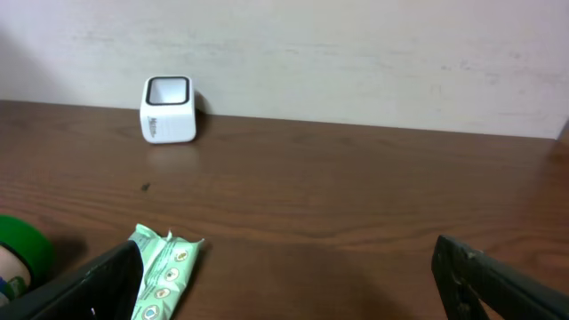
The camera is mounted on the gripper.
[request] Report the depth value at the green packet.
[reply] Around 268 mm.
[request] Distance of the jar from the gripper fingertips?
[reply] Around 260 mm.
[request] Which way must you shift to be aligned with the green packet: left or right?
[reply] Left.
